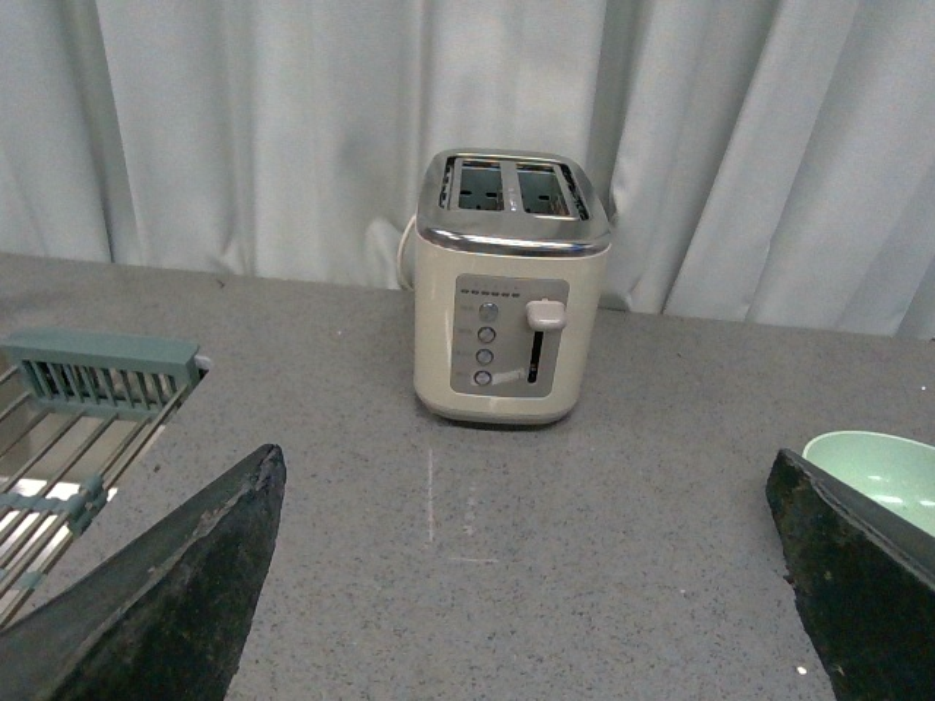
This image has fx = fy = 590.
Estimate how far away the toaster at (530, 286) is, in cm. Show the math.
Actual size ≈ 14.2 cm
Endpoints: (415, 286), (601, 286)
Apparent size = 601 - 415 = 186 px
Depth = focal length * actual size / apparent size = 590 * 14.2 / 186 = 45.0 cm
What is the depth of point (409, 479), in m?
0.462
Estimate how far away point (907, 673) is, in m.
0.071
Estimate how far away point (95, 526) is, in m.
0.408
